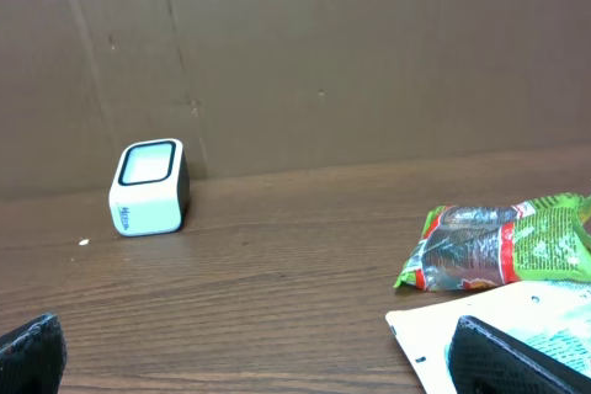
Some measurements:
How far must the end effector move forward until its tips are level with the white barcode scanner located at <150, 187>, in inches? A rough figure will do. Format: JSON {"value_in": 15}
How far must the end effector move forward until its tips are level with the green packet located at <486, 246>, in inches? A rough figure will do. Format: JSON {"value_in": 8}
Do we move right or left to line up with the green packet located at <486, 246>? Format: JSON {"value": "right"}
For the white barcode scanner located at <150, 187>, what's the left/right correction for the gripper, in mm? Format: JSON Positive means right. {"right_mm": -134}
